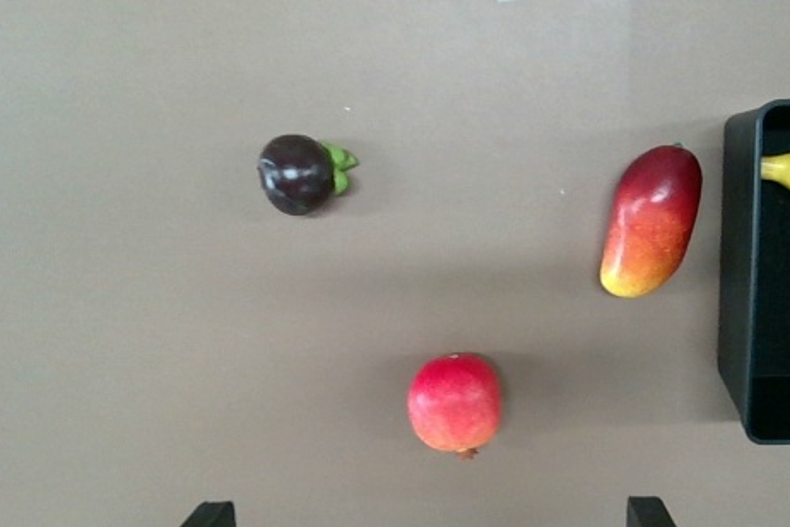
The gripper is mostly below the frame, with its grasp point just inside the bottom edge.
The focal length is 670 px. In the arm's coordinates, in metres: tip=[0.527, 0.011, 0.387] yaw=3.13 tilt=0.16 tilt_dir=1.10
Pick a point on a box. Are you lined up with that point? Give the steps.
Box: pixel (737, 276)
Where the gripper would land: (498, 230)
Offset right in the picture ≈ 0.179 m
Offset up in the picture ≈ -0.026 m
Picture right, in the arm's axes = (cos(yaw), sin(yaw)) = (cos(3.13), sin(3.13)) = (-1.000, 0.012)
Picture up, in the arm's axes = (-sin(yaw), cos(yaw)) = (-0.012, -1.000)
Move = offset right × picture right + offset up × picture up = 0.179 × (-1.000, 0.012) + (-0.026) × (-0.012, -1.000) = (-0.179, 0.028) m
Target = tip + move = (0.527, 0.011) + (-0.179, 0.028) = (0.348, 0.039) m
Distance to move = √((-0.179)² + 0.028²) = 0.181 m
Lined up (within 0.02 m)? 0.181 ≥ 0.02, so no
